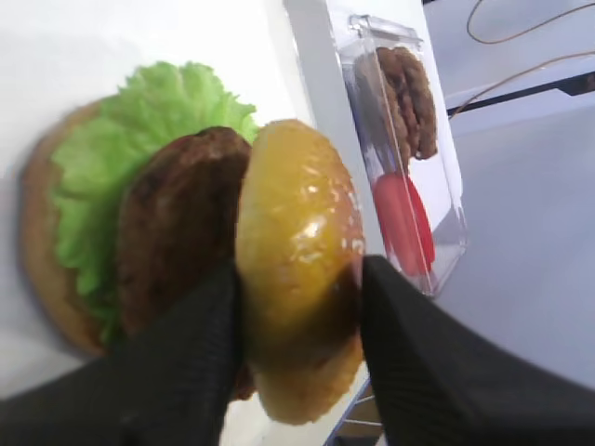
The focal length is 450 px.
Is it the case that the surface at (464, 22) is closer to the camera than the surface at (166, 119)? no
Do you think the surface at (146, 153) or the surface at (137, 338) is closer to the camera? the surface at (137, 338)
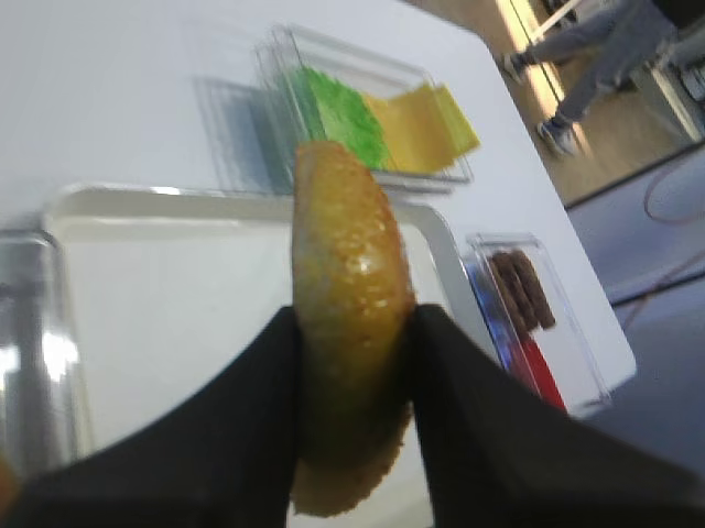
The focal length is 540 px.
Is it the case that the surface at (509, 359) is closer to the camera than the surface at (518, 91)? yes
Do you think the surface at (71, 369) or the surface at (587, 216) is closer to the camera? the surface at (71, 369)
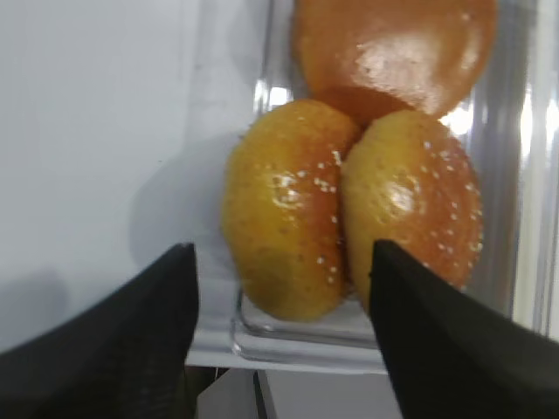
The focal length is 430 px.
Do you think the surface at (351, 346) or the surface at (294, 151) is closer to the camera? the surface at (294, 151)
